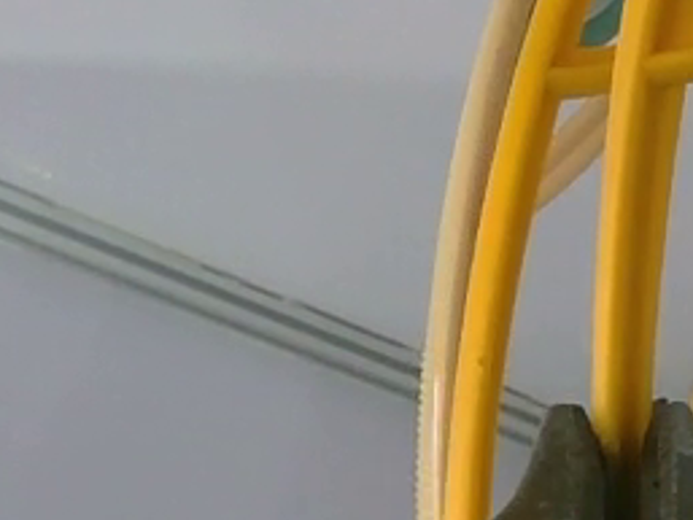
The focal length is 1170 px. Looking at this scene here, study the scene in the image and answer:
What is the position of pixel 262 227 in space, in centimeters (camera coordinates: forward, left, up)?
(88.7, 5.5, 2.3)

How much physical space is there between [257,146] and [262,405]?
0.873 ft

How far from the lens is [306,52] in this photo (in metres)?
0.676

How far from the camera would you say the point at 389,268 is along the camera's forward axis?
87.3 centimetres

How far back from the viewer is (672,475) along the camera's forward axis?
108 millimetres

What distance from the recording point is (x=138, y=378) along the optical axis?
96.1cm

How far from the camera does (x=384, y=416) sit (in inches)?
39.08

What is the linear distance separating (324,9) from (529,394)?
46.5 centimetres

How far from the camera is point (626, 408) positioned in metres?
0.127

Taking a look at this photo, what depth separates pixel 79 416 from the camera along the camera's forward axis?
941 mm

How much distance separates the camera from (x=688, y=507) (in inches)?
3.89

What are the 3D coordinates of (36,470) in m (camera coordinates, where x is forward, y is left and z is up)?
(0.923, 0.217, -0.154)

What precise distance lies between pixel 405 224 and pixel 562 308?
5.27 inches

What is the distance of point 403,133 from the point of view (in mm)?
711

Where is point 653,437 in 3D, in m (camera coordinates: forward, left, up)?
(0.121, -0.033, -0.019)

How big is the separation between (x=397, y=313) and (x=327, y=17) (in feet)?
1.128

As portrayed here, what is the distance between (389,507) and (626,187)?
2.864 ft
